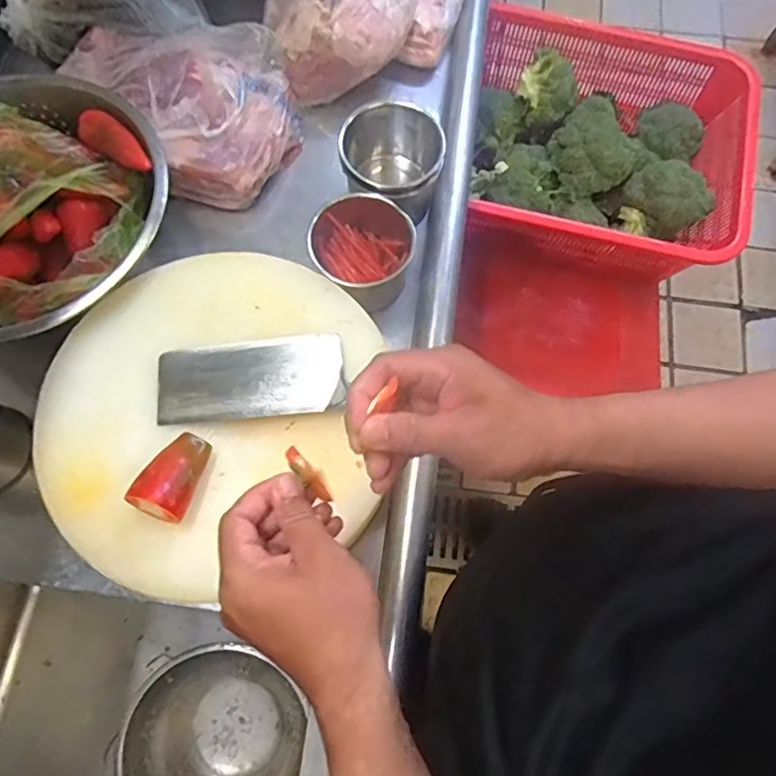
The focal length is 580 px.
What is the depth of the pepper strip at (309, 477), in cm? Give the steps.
Edges: (288, 448), (330, 502)
Actual size ≈ 4.6 cm
Size in pixels = √((330 - 288)² + (502 - 448)²) = 68 px
Depth = focal length × actual size / size in pixels = 580 × 4.6 / 68 = 39.2 cm
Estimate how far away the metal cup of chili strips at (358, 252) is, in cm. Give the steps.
Edges: (314, 217), (401, 292)
Actual size ≈ 13.5 cm
Size in pixels = √((401 - 314)² + (292 - 217)²) = 115 px
Depth = focal length × actual size / size in pixels = 580 × 13.5 / 115 = 68.1 cm
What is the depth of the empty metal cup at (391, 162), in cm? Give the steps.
Edges: (415, 105), (415, 224)
Actual size ≈ 14.3 cm
Size in pixels = 224 - 105 = 119 px
Depth = focal length × actual size / size in pixels = 580 × 14.3 / 119 = 69.7 cm
